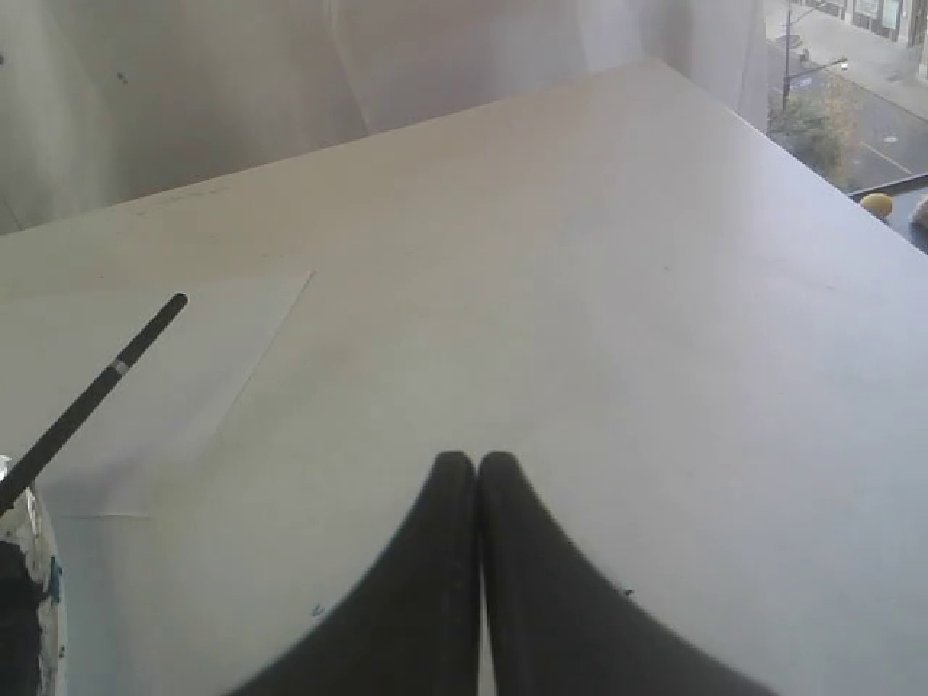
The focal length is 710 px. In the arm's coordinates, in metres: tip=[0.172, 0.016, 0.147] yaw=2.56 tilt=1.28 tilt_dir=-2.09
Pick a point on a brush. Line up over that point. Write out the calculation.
Brush: pixel (94, 389)
Where the gripper would land: below the image
Error right in the image ≈ -0.218 m
Error up in the image ≈ 0.201 m
Image right, in the arm's axes = (cos(yaw), sin(yaw)) = (cos(2.56), sin(2.56)) = (-0.836, 0.549)
Image up, in the arm's axes = (-sin(yaw), cos(yaw)) = (-0.549, -0.836)
Move = error right × image right + error up × image up = -0.218 × (-0.836, 0.549) + 0.201 × (-0.549, -0.836) = (0.072, -0.288) m
Target = tip + move = (0.172, 0.016) + (0.072, -0.288) = (0.244, -0.272) m
Distance to move = √(0.072² + (-0.288)²) = 0.297 m
Lined up already (within 0.02 m)? 0.297 ≥ 0.02, so no
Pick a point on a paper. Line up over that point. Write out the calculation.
Paper: pixel (190, 350)
Where the gripper would land: below the image
Error right in the image ≈ -0.212 m
Error up in the image ≈ 0.282 m
Image right, in the arm's axes = (cos(yaw), sin(yaw)) = (cos(2.56), sin(2.56)) = (-0.836, 0.549)
Image up, in the arm's axes = (-sin(yaw), cos(yaw)) = (-0.549, -0.836)
Move = error right × image right + error up × image up = -0.212 × (-0.836, 0.549) + 0.282 × (-0.549, -0.836) = (0.022, -0.352) m
Target = tip + move = (0.172, 0.016) + (0.022, -0.352) = (0.194, -0.336) m
Distance to move = √(0.022² + (-0.352)²) = 0.353 m
Lined up already (within 0.02 m)? 0.353 ≥ 0.02, so no
